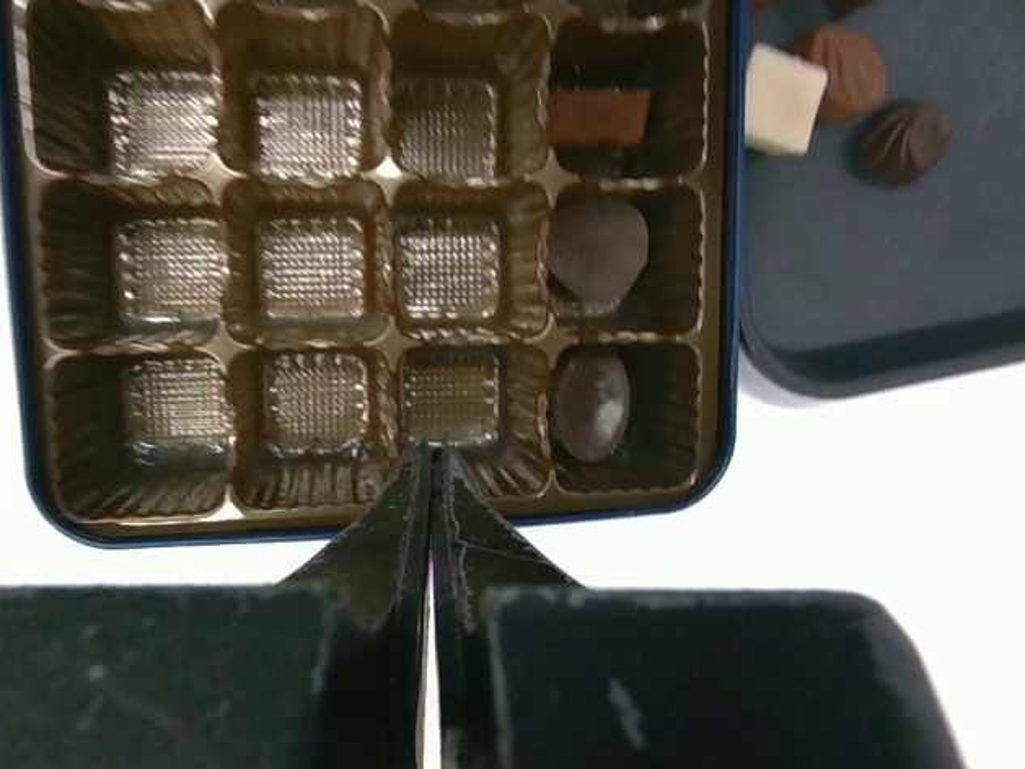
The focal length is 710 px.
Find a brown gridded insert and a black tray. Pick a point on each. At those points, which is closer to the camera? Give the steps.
Brown gridded insert: pixel (300, 181), depth ≈ 18.3 cm
Black tray: pixel (952, 276), depth ≈ 25.7 cm
Comparison: 18.3 < 25.7
Closer: brown gridded insert
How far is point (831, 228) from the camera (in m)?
0.249
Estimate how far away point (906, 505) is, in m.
0.266
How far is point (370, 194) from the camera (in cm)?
18.6
